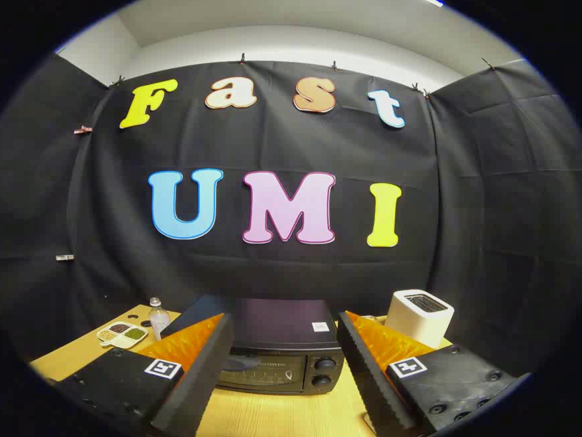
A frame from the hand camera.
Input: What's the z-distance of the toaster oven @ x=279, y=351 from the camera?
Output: 288 mm
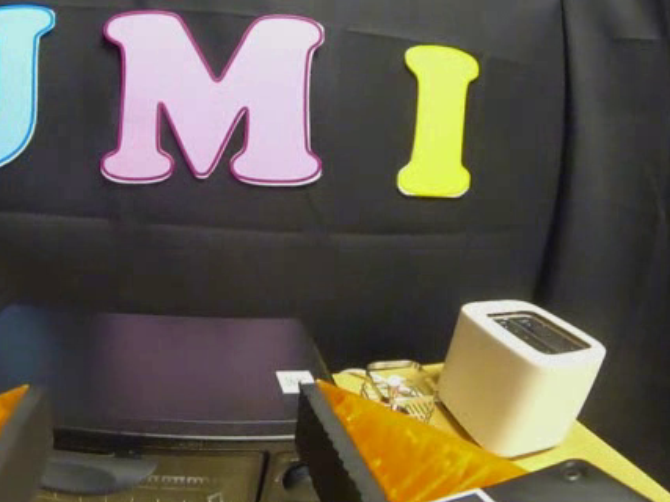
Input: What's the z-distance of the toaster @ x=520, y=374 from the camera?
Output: 554 mm
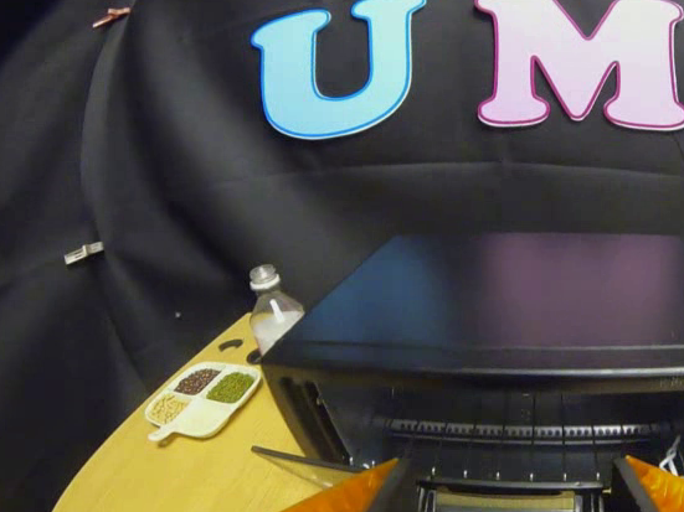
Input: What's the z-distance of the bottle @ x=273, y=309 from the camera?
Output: 380 mm
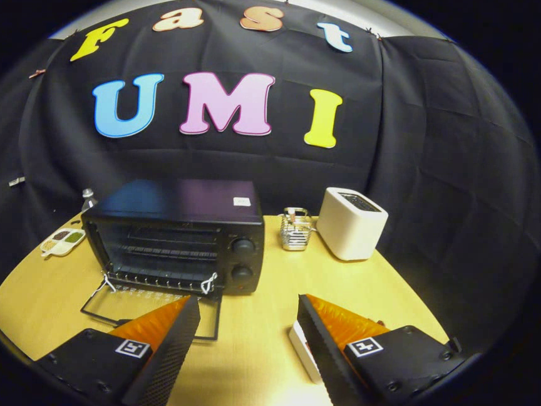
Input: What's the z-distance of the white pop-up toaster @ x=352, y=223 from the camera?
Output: 493 mm
